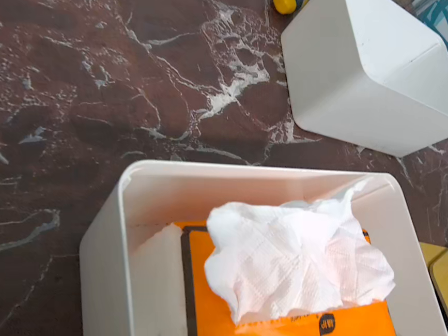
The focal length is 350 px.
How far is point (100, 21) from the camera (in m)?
0.271
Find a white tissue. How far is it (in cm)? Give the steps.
Location: (293, 262)
Opposite edges: (287, 203), (306, 313)
Size in pixels = √((306 − 287)² + (313 − 203)²) = 112 px
Physical size ≈ 5.5 cm
Distance from the camera = focal length × physical size / size in pixels = 350 × 5.5 / 112 = 17.2 cm
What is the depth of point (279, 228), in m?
0.171
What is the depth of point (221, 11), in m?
0.363
